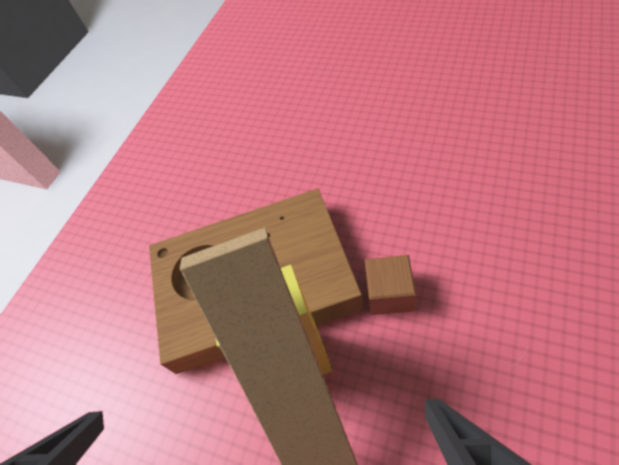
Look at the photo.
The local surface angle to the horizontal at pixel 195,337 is 0 degrees.
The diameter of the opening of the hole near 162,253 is 0.4 inches.
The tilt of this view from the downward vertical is 34 degrees.
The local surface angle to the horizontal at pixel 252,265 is 59 degrees.
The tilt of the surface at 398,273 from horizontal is 0 degrees.
